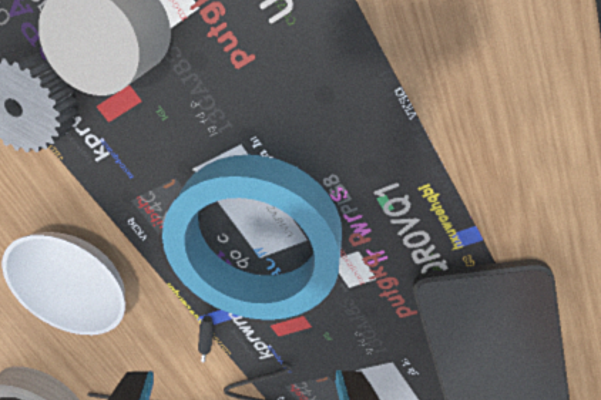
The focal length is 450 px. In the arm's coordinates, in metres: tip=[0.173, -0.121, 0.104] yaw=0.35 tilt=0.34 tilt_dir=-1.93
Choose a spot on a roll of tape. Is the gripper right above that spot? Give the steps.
Roll of tape: pixel (232, 281)
Spot straight below the gripper: (301, 165)
Error right in the picture ~ -0.037 m
Error up in the picture ~ -0.083 m
Picture right, in the arm's axes = (cos(yaw), sin(yaw)) = (cos(0.35), sin(0.35)) = (0.939, 0.343)
Picture up, in the arm's axes = (-sin(yaw), cos(yaw)) = (-0.343, 0.939)
Move = error right * picture right + error up * picture up = -0.037 * (0.939, 0.343) + (-0.083) * (-0.343, 0.939) = (-0.006, -0.091) m
New position = tip + move = (0.173, -0.121) + (-0.006, -0.091) = (0.167, -0.212) m
Distance to move = sqrt((-0.006)**2 + (-0.091)**2) = 0.091 m
Lined up (within 0.02 m)? 0.091 >= 0.02, so no
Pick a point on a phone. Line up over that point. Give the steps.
Phone: pixel (497, 349)
Spot straight below the gripper: (301, 165)
Error right in the picture ~ 0.128 m
Error up in the picture ~ -0.104 m
Picture right, in the arm's axes = (cos(yaw), sin(yaw)) = (cos(0.35), sin(0.35)) = (0.939, 0.343)
Picture up, in the arm's axes = (-sin(yaw), cos(yaw)) = (-0.343, 0.939)
Move = error right * picture right + error up * picture up = 0.128 * (0.939, 0.343) + (-0.104) * (-0.343, 0.939) = (0.156, -0.054) m
New position = tip + move = (0.173, -0.121) + (0.156, -0.054) = (0.329, -0.175) m
Distance to move = sqrt(0.156**2 + (-0.054)**2) = 0.165 m
Already lined up (within 0.02 m)? 0.165 >= 0.02, so no
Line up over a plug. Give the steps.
Plug: pixel (205, 336)
Spot straight below the gripper: (301, 165)
Error right in the picture ~ -0.057 m
Error up in the picture ~ -0.143 m
Picture right, in the arm's axes = (cos(yaw), sin(yaw)) = (cos(0.35), sin(0.35)) = (0.939, 0.343)
Picture up, in the arm's axes = (-sin(yaw), cos(yaw)) = (-0.343, 0.939)
Move = error right * picture right + error up * picture up = -0.057 * (0.939, 0.343) + (-0.143) * (-0.343, 0.939) = (-0.004, -0.154) m
New position = tip + move = (0.173, -0.121) + (-0.004, -0.154) = (0.169, -0.275) m
Distance to move = sqrt((-0.004)**2 + (-0.154)**2) = 0.154 m
Already lined up (within 0.02 m)? 0.154 >= 0.02, so no
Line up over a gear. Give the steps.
Gear: pixel (34, 96)
Spot straight below the gripper: (301, 165)
Error right in the picture ~ -0.144 m
Error up in the picture ~ 0.032 m
Picture right, in the arm's axes = (cos(yaw), sin(yaw)) = (cos(0.35), sin(0.35)) = (0.939, 0.343)
Picture up, in the arm's axes = (-sin(yaw), cos(yaw)) = (-0.343, 0.939)
Move = error right * picture right + error up * picture up = -0.144 * (0.939, 0.343) + 0.032 * (-0.343, 0.939) = (-0.146, -0.019) m
New position = tip + move = (0.173, -0.121) + (-0.146, -0.019) = (0.027, -0.140) m
Distance to move = sqrt((-0.146)**2 + (-0.019)**2) = 0.147 m
Already lined up (within 0.02 m)? 0.147 >= 0.02, so no
